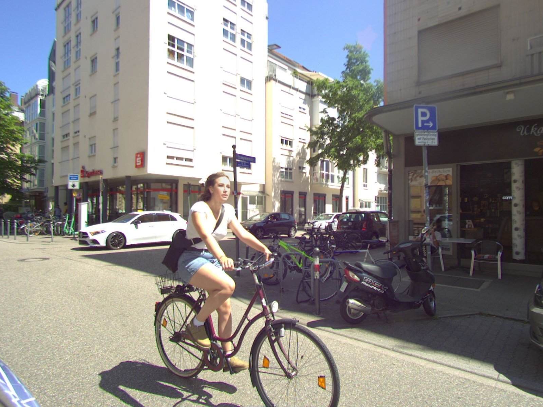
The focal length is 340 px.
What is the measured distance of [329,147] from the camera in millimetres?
30406

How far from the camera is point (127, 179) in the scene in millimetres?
21282

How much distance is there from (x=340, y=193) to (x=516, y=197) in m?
24.5

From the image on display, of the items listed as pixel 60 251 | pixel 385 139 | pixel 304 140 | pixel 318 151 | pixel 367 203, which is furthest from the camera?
pixel 367 203

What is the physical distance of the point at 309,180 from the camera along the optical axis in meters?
31.8

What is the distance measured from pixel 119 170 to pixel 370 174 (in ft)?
95.5

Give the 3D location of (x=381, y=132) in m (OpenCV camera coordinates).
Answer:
(8.92, -5.62, 27.46)

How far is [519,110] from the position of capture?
282 inches

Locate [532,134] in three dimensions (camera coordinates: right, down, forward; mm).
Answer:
(5576, -1443, 7268)

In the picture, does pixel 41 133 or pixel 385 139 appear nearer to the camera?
pixel 385 139

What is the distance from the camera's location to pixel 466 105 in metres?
5.31

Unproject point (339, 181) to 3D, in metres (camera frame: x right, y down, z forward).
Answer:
(6.92, -2.18, 34.31)

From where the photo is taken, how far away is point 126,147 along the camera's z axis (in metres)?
19.5

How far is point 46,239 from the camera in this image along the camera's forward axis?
16.2m

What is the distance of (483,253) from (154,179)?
18465 mm

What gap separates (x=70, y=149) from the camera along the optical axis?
26.0 metres

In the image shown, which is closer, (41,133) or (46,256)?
(46,256)

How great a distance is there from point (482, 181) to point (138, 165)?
52.3ft

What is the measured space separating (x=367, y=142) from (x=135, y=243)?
18.6 metres

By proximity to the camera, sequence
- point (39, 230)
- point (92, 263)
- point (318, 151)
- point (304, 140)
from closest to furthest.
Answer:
point (92, 263) < point (39, 230) < point (304, 140) < point (318, 151)

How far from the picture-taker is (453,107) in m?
5.30

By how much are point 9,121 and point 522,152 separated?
38.0 m

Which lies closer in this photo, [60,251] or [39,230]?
[60,251]
